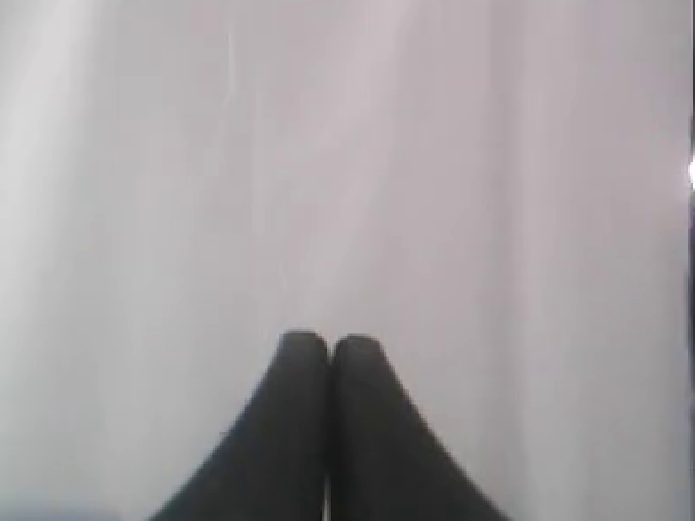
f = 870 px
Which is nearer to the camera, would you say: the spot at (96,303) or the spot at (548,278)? the spot at (96,303)
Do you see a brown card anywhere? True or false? false
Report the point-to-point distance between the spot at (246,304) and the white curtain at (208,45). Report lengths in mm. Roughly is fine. 201 mm
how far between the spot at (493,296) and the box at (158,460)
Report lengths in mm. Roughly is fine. This photo doesn't show any box.
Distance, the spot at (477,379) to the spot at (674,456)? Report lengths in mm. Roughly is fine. 196 mm
